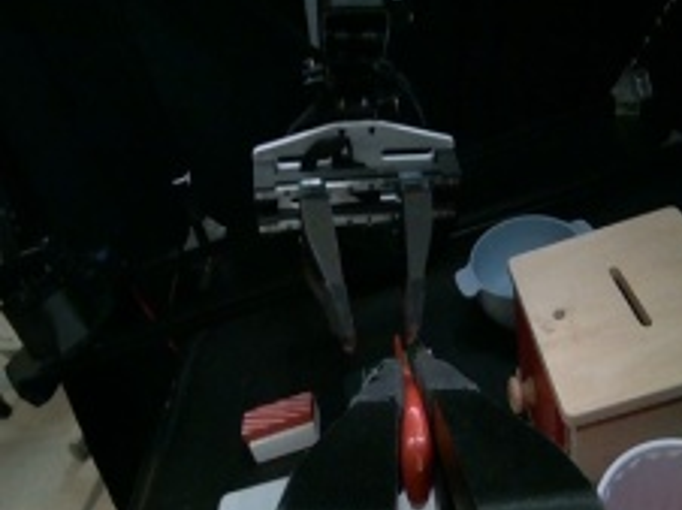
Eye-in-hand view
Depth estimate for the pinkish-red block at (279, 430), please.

It's about 506 mm away.

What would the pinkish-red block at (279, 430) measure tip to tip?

Probably 83 mm.

